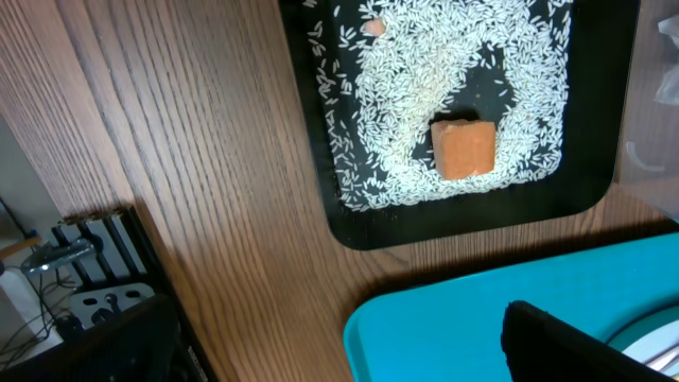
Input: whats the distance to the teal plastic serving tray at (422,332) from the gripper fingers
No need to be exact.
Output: 26 centimetres
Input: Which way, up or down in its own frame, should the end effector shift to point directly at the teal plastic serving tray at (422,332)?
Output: down
